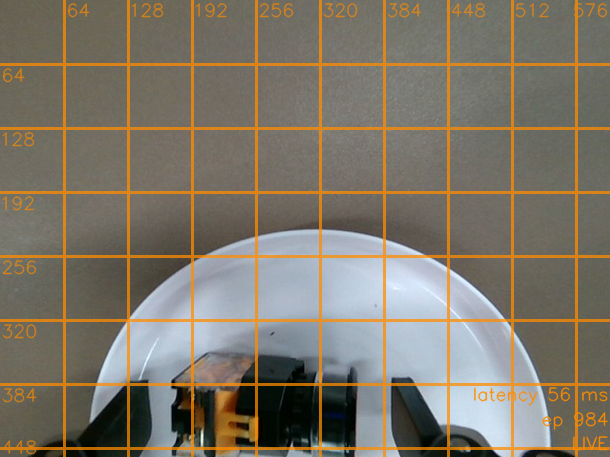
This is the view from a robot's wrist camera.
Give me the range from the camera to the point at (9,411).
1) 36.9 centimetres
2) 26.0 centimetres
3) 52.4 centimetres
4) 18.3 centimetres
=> 4
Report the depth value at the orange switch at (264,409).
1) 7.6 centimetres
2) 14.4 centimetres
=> 2
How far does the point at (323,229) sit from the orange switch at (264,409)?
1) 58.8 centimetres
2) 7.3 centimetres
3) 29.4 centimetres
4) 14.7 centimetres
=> 2
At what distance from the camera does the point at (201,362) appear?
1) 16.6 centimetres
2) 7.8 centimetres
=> 1
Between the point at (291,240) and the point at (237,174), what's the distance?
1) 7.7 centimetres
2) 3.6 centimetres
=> 2
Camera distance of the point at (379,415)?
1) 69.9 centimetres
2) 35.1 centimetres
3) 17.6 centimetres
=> 3
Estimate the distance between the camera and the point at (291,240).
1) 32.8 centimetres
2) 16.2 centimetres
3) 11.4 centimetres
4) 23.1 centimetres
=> 2
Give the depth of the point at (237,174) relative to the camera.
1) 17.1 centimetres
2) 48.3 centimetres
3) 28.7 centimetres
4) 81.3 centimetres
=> 1
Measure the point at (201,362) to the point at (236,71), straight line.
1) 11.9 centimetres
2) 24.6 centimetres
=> 1
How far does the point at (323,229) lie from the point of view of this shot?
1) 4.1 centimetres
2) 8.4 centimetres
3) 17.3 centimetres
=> 3
